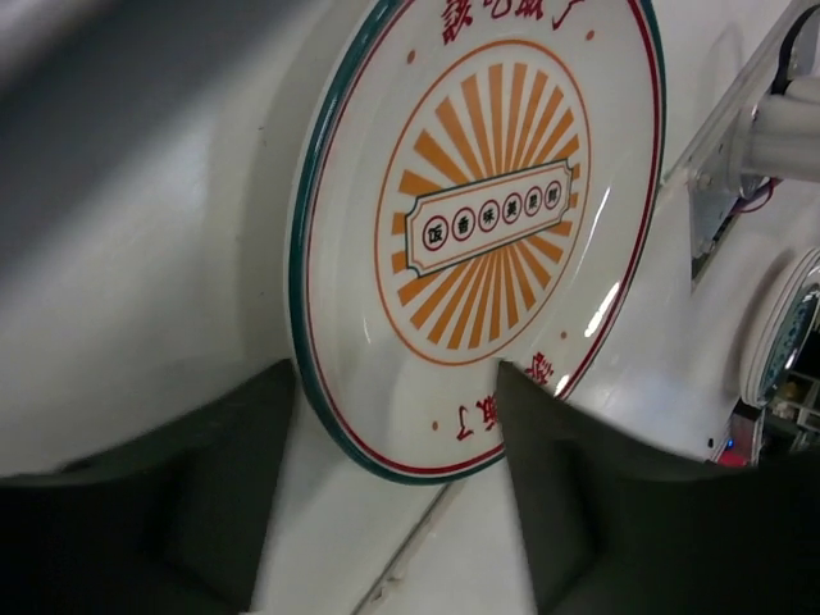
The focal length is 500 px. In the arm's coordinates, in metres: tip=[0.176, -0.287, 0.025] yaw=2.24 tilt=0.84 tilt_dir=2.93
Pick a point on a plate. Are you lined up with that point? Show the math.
Plate: at (474, 201)
Spot straight below the gripper: (350, 346)
Gap right in the image ~ 0.058 m
Gap up in the image ~ 0.041 m
Image right, in the arm's axes = (cos(yaw), sin(yaw)) = (cos(2.24), sin(2.24)) = (-0.620, 0.784)
Image up, in the arm's axes = (-sin(yaw), cos(yaw)) = (-0.784, -0.620)
Move = gap right * image right + gap up * image up = 0.058 * (-0.620, 0.784) + 0.041 * (-0.784, -0.620) = (-0.068, 0.020) m
Target = tip + move = (0.176, -0.287) + (-0.068, 0.020) = (0.108, -0.267) m
Distance to move = sqrt((-0.068)**2 + 0.020**2) = 0.071 m
Lined up (within 0.02 m)? 0.071 >= 0.02, so no
